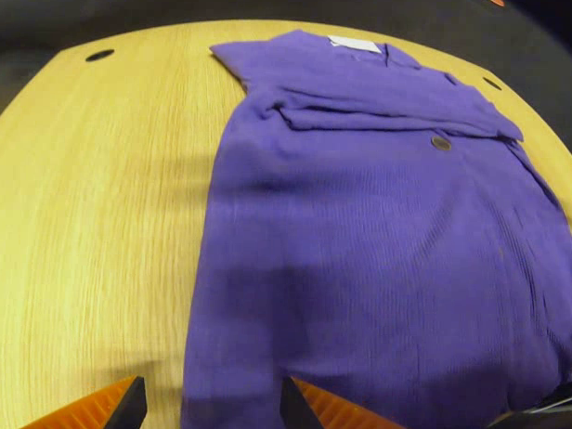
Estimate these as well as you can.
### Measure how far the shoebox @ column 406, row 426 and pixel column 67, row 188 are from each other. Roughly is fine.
Not in the image

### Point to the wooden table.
column 66, row 234

